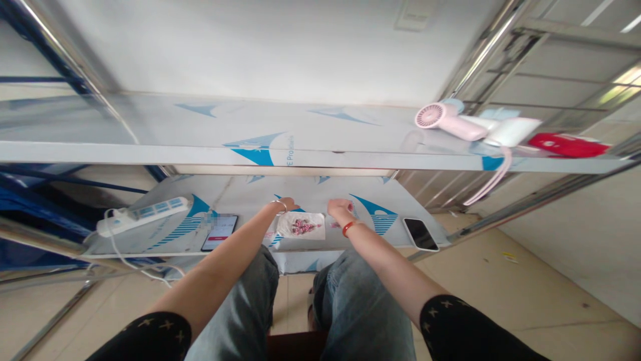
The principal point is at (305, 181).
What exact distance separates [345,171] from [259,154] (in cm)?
76.7

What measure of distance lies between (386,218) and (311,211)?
0.989ft

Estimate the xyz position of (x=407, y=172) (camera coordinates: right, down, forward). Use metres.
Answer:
(0.584, -0.068, 0.920)

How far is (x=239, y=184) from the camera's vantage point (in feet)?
2.54

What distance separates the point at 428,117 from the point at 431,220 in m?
0.54

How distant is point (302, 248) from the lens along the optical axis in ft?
1.70

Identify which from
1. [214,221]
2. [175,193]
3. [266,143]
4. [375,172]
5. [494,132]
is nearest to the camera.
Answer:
[266,143]

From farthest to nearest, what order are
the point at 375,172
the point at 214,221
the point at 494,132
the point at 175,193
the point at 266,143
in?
the point at 375,172
the point at 175,193
the point at 214,221
the point at 494,132
the point at 266,143

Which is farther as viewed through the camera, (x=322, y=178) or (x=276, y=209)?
(x=322, y=178)

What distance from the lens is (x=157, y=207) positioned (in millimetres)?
578

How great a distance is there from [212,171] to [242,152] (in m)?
0.73

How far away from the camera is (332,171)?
3.025ft

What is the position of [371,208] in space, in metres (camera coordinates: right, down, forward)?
(0.278, 0.154, 0.678)

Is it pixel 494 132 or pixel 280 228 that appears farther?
pixel 280 228

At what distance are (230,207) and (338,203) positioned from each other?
43.6 cm

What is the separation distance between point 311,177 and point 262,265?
0.61m

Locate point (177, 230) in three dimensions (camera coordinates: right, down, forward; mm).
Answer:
(-430, 219, 536)

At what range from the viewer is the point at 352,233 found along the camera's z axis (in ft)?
1.13

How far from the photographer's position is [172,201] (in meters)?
0.62

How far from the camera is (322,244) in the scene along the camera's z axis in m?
0.53

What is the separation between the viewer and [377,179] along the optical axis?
882 mm

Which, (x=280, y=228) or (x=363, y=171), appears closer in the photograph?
(x=280, y=228)

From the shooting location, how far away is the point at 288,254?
2.964 feet
